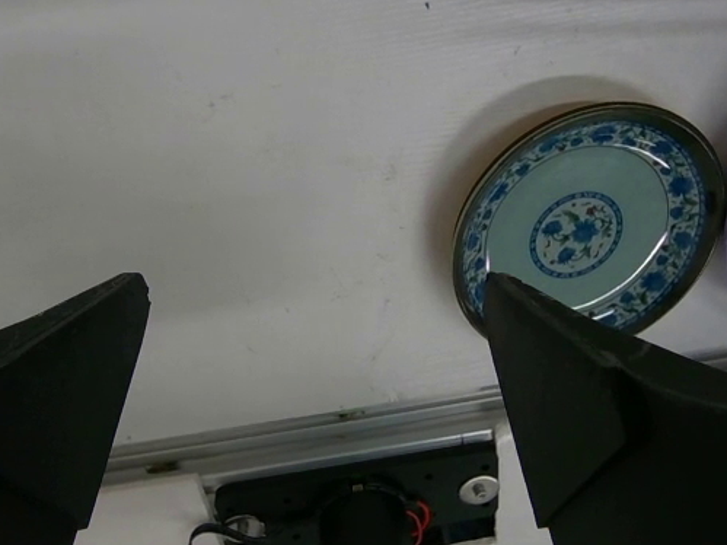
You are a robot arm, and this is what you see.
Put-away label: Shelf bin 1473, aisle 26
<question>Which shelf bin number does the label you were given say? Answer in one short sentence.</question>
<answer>The label says shelf bin 1473.</answer>
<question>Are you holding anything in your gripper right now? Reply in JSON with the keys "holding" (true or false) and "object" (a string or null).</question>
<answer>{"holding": false, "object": null}</answer>
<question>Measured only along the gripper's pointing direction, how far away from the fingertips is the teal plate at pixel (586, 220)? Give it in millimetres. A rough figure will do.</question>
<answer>~117mm</answer>
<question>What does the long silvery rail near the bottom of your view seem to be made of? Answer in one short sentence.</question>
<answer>It seems to be made of metal.</answer>
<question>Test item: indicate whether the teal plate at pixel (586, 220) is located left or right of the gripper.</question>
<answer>Right</answer>
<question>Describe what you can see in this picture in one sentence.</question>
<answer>A round plate with a blue floral pattern and a dark rim sits on a scuffed white surface, with two black gripper fingers reaching in from the sides.</answer>
